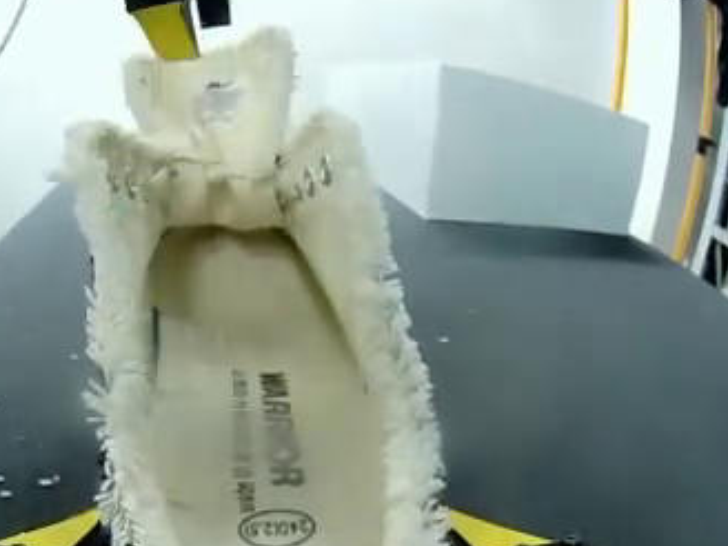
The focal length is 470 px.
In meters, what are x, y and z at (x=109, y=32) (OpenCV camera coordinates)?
(-0.748, -0.813, 1.204)

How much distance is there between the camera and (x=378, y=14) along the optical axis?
143.4 cm

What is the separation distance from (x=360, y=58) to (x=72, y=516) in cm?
159.6

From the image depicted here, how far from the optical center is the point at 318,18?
1395 millimetres

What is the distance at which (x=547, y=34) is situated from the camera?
157.2cm

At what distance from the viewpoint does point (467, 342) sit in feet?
0.752

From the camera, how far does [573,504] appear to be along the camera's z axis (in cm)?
13.8

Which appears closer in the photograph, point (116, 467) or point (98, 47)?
point (116, 467)

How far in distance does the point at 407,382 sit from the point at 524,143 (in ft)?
1.271

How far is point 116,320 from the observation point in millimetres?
96

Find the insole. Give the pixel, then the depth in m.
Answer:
[263,427], 0.120 m

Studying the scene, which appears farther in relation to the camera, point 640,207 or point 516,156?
point 640,207

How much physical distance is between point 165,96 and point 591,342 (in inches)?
10.10

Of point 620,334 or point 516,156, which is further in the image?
point 516,156

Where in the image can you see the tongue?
(209,105)

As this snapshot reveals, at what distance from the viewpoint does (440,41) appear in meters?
1.514

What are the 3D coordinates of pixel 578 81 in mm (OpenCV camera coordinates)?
(887, -798, 1663)

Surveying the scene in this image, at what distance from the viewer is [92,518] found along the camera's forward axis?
85 mm

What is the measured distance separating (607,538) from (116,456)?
0.149 meters
